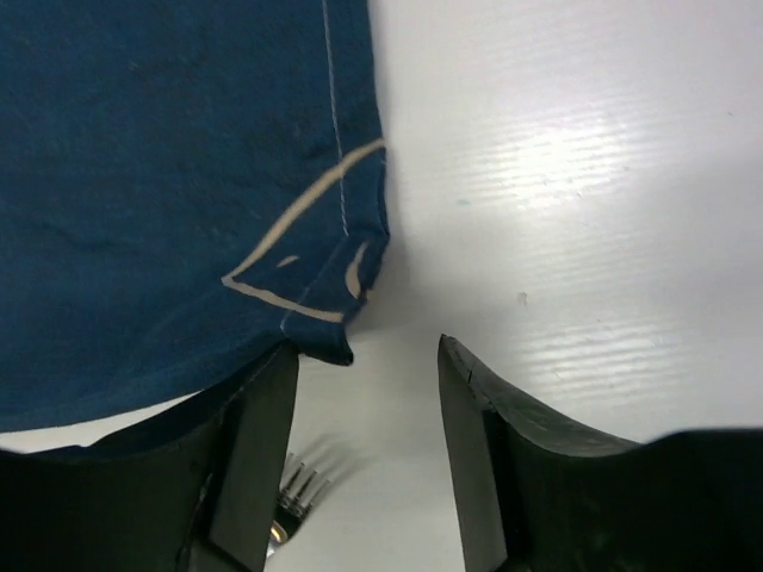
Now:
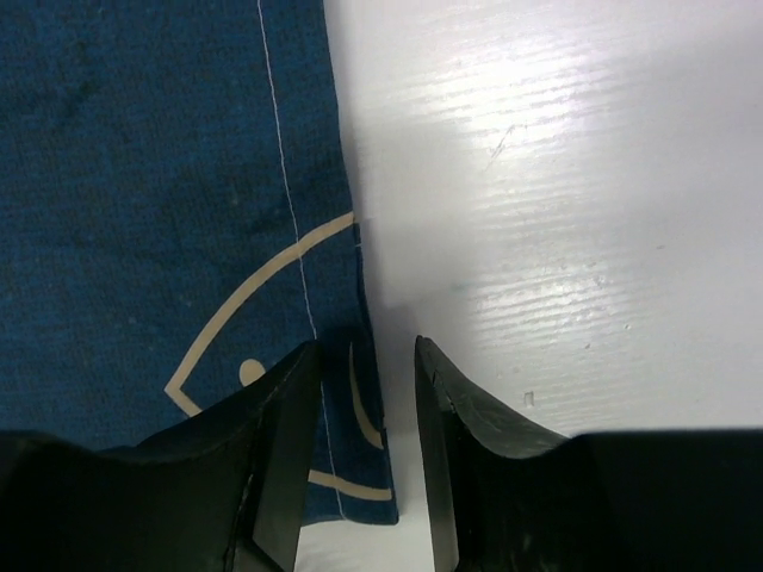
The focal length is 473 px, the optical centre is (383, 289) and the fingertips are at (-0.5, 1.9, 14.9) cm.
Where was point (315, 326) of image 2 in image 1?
[347, 229]
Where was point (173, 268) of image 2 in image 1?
[247, 188]
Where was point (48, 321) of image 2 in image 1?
[155, 229]
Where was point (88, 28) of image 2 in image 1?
[208, 17]
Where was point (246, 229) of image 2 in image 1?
[303, 155]
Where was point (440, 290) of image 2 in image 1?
[448, 205]
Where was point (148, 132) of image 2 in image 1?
[240, 87]
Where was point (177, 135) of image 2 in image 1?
[260, 87]
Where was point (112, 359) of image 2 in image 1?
[196, 261]
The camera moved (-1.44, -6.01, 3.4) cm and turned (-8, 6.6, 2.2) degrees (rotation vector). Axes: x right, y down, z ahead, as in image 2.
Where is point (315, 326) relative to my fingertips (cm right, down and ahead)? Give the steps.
In image 1: (347, 229)
Lens distortion: small
Corrected for the turn = (347, 229) rotated by (8, -6.6, -2.2) degrees = (286, 161)
Disparity in y = 161 - 326 = -165 px
Pixels from centre = 161 - 289 = -128 px
Depth = (focal length × move down - pixels from centre × move ahead) / disparity = (473 × (-6.01) - (-128) × 3.4) / (-165) = (-2842.73 - (-435.2)) / (-165) = -2407.53 / (-165) = 14.6 cm
Right of the camera = (x - centre x) × depth / focal length = (315 - 383) × 14.6 / 473 = -2.1 cm
Down from the camera = (y - centre y) × depth / focal length = (326 - 289) × 14.6 / 473 = 1.1 cm
Offset = (right, down, depth) - fingertips = (-2.1, 1.1, 14.6) - (-0.5, 1.9, 14.9) = (-1.6, -0.8, -0.3) cm
Is that point where the fingertips would close? yes
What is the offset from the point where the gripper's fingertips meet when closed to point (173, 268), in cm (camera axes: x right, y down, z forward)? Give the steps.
In image 1: (247, 188)
Lens distortion: small
Corrected for the turn = (247, 188) rotated by (8, -6.6, -2.2) degrees = (173, 117)
Disparity in y = 117 - 268 = -151 px
Pixels from centre = 117 - 289 = -172 px
Depth = (focal length × move down - pixels from centre × move ahead) / disparity = (473 × (-6.01) - (-172) × 3.4) / (-151) = (-2842.73 - (-584.8)) / (-151) = -2257.93 / (-151) = 15.0 cm
Right of the camera = (x - centre x) × depth / focal length = (173 - 383) × 15.0 / 473 = -6.7 cm
Down from the camera = (y - centre y) × depth / focal length = (268 - 289) × 15.0 / 473 = -0.7 cm
Offset = (right, down, depth) - fingertips = (-6.7, -0.7, 15.0) - (-0.5, 1.9, 14.9) = (-6.2, -2.6, 0.1) cm
Is that point where the fingertips would close? no
